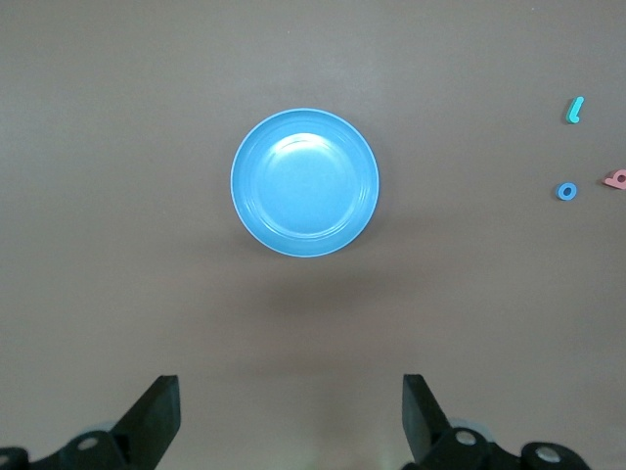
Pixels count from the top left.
Prompt: How far would my fingertips travel in a straight line to get to the blue plate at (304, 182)?
Response: 382mm

